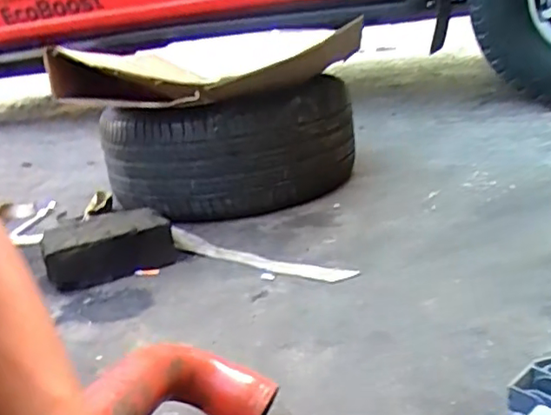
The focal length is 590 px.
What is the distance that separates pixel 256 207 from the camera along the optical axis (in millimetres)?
1573

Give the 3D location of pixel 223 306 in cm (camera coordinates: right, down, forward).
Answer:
(-9.5, 18.1, 108.3)

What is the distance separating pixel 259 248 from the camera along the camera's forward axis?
1.320 m

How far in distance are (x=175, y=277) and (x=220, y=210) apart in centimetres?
36.4

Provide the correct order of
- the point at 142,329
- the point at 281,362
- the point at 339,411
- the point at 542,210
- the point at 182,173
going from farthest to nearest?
the point at 182,173 > the point at 542,210 > the point at 142,329 > the point at 281,362 > the point at 339,411

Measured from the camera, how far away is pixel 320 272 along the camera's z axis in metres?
1.141

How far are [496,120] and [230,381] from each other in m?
1.967

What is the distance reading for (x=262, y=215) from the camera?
1.552 metres

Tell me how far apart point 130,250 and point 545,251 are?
819mm

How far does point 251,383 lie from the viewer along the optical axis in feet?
2.217

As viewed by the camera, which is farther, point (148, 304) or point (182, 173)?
point (182, 173)

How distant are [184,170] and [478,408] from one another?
0.967m

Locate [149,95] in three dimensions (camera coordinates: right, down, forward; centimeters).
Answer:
(-31.3, -27.9, 146.7)

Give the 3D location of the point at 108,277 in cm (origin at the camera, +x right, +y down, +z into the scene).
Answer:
(-35.1, 14.6, 123.5)

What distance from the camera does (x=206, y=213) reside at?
5.142 feet

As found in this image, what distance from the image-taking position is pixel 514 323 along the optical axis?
88.2 centimetres

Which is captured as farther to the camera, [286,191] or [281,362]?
[286,191]

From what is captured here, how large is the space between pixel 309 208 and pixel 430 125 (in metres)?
1.188

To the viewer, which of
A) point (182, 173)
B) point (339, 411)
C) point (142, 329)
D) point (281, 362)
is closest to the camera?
point (339, 411)

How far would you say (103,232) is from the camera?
1.242m

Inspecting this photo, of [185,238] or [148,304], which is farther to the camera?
[185,238]

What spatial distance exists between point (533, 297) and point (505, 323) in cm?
8.7

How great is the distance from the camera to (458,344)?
0.840m
